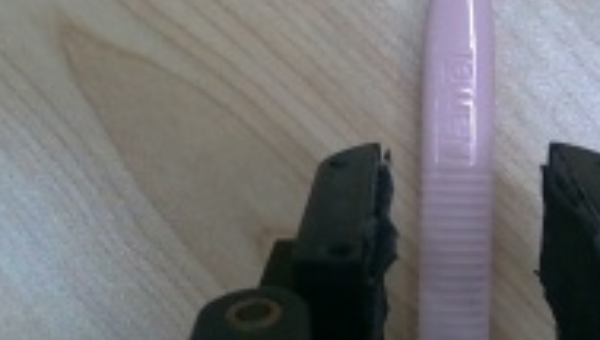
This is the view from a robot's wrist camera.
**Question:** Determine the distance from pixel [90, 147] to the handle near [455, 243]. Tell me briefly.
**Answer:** Approximately 7.4 cm.

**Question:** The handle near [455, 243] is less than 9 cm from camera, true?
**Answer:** no

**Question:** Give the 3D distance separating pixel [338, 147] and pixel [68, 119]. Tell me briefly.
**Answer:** Looks like 5.4 cm.

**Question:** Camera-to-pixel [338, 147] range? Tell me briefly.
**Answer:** I'd estimate 13.4 cm.

